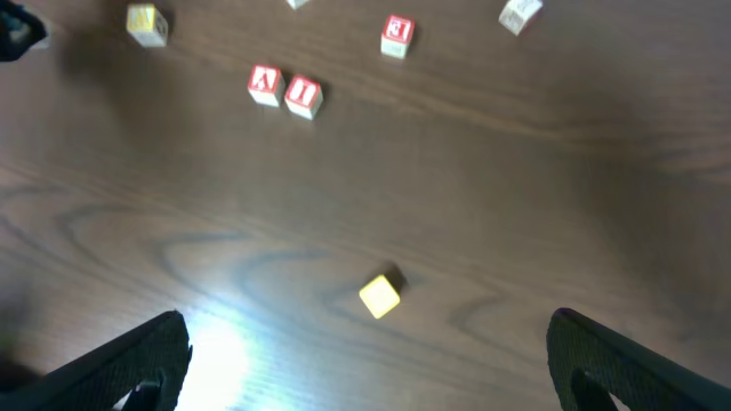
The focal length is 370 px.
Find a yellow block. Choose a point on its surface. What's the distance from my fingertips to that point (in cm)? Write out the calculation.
Where the fingertips would meet: at (361, 339), depth: about 9.5 cm
Yellow block: at (379, 296), depth: about 36.0 cm
Forward = object depth - fingertip depth = 36.0 - 9.5 = 26.5 cm
Right of the fingertips: about 1.7 cm
Down from the fingertips: about 5.5 cm
Total distance = sqrt(forward^2 + right^2 + down^2) = sqrt(26.5^2 + 1.7^2 + 5.5^2) = 27.1 cm
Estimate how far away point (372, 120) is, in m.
0.423
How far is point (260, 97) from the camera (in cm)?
41.3
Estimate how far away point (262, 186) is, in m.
0.411
